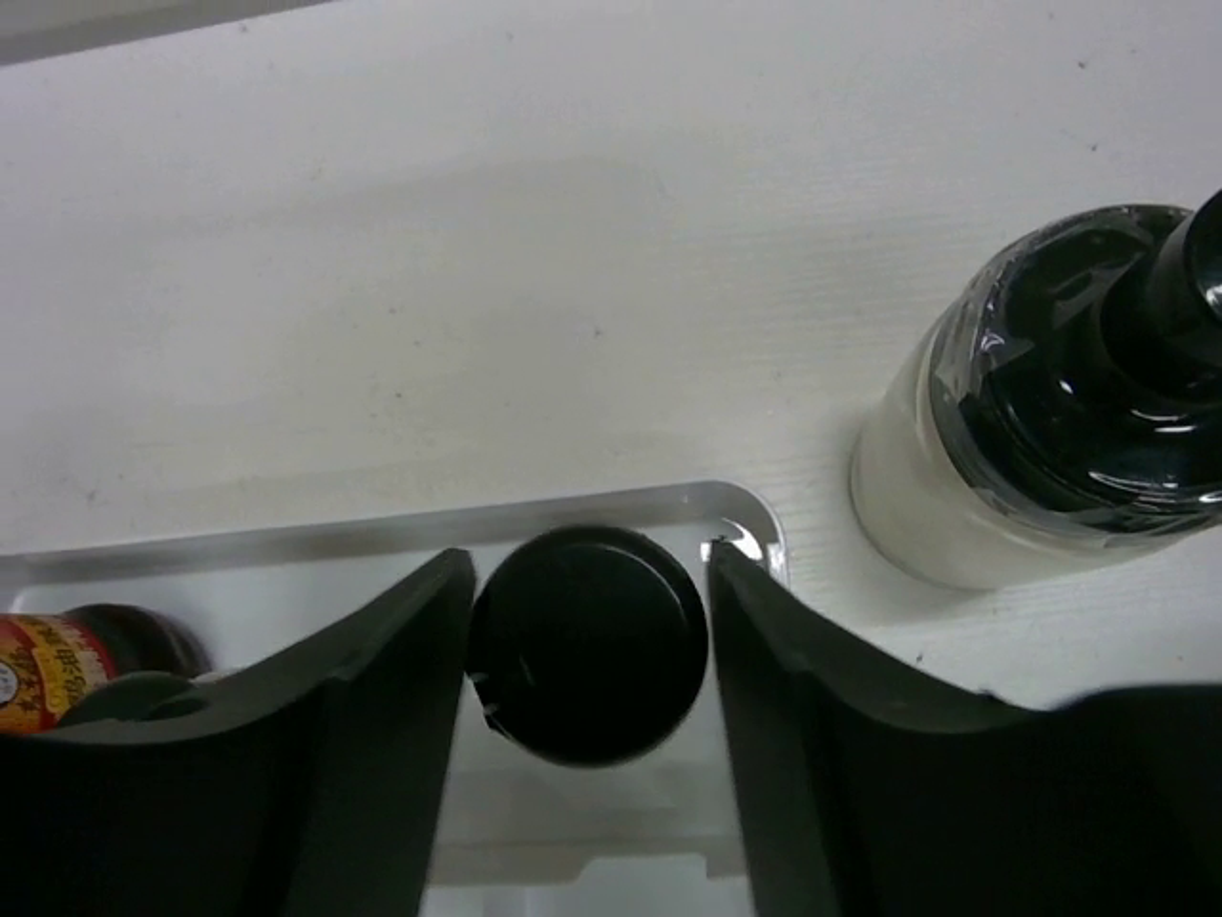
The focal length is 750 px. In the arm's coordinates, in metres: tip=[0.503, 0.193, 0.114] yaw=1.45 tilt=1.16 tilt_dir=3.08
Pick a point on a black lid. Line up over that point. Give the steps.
Black lid: at (587, 654)
Going straight down, the gripper lands at: (589, 562)
Error right in the picture ≈ 0.003 m
Error up in the picture ≈ -0.019 m
Picture right, in the arm's axes = (cos(yaw), sin(yaw)) = (cos(1.45), sin(1.45)) = (0.121, 0.993)
Picture up, in the arm's axes = (-sin(yaw), cos(yaw)) = (-0.993, 0.121)
Move = error right × picture right + error up × picture up = 0.003 × (0.121, 0.993) + (-0.019) × (-0.993, 0.121) = (0.019, 0.001) m
Target = tip + move = (0.503, 0.193) + (0.019, 0.001) = (0.522, 0.194) m
Distance to move = √(0.019² + 0.001²) = 0.019 m
Lined up before the move (within 0.02 m)? 0.019 < 0.02, so yes
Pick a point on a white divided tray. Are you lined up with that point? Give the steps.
White divided tray: at (527, 820)
Going straight down, the gripper lands at: (589, 562)
Error right in the picture ≈ -0.037 m
Error up in the picture ≈ -0.062 m
Picture right, in the arm's axes = (cos(yaw), sin(yaw)) = (cos(1.45), sin(1.45)) = (0.121, 0.993)
Picture up, in the arm's axes = (-sin(yaw), cos(yaw)) = (-0.993, 0.121)
Move = error right × picture right + error up × picture up = -0.037 × (0.121, 0.993) + (-0.062) × (-0.993, 0.121) = (0.057, -0.044) m
Target = tip + move = (0.503, 0.193) + (0.057, -0.044) = (0.560, 0.149) m
Distance to move = √(0.057² + (-0.044)²) = 0.072 m
Lined up (within 0.02 m)? 0.072 ≥ 0.02, so no
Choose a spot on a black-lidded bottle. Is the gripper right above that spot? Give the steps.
Black-lidded bottle: at (1041, 444)
Going straight down, the gripper lands at: (589, 562)
Error right in the picture ≈ 0.079 m
Error up in the picture ≈ 0.013 m
Picture right, in the arm's axes = (cos(yaw), sin(yaw)) = (cos(1.45), sin(1.45)) = (0.121, 0.993)
Picture up, in the arm's axes = (-sin(yaw), cos(yaw)) = (-0.993, 0.121)
Move = error right × picture right + error up × picture up = 0.079 × (0.121, 0.993) + 0.013 × (-0.993, 0.121) = (-0.003, 0.080) m
Target = tip + move = (0.503, 0.193) + (-0.003, 0.080) = (0.500, 0.273) m
Distance to move = √((-0.003)² + 0.080²) = 0.080 m
Lined up (within 0.02 m)? 0.080 ≥ 0.02, so no
